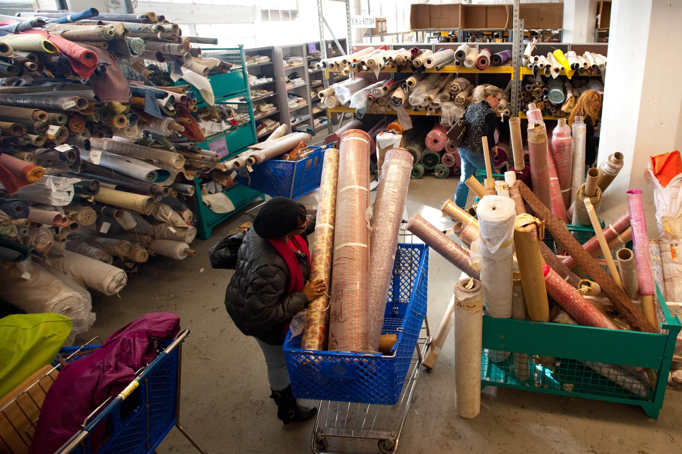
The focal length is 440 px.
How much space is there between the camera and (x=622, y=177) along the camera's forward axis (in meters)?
2.95

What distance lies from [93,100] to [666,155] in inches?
147

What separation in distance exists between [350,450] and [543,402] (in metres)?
1.04

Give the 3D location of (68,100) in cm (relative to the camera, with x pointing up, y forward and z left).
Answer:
(83, 287, 179)

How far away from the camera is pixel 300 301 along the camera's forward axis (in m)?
1.86

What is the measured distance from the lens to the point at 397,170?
2348 mm

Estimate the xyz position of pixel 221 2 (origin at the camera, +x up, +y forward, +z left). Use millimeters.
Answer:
(3522, 6844, 1869)

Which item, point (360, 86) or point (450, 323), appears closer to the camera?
point (450, 323)

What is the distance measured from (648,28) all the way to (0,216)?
161 inches

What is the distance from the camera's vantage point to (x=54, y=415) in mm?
1436

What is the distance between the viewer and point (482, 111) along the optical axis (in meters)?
3.67

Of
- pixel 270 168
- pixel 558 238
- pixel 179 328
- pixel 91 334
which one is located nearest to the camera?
pixel 179 328

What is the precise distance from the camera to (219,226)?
4.74 m

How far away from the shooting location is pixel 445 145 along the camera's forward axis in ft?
17.7

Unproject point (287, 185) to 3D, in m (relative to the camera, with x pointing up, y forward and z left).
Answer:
(0.38, 3.99, 0.49)

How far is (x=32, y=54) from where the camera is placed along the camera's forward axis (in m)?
2.83

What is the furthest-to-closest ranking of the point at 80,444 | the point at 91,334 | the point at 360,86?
1. the point at 360,86
2. the point at 91,334
3. the point at 80,444

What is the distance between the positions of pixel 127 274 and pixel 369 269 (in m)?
2.75

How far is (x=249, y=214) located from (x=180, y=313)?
5.67ft

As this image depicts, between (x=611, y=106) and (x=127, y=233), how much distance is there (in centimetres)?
397

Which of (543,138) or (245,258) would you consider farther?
(543,138)

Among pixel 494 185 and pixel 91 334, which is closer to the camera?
pixel 494 185

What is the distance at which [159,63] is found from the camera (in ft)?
12.8
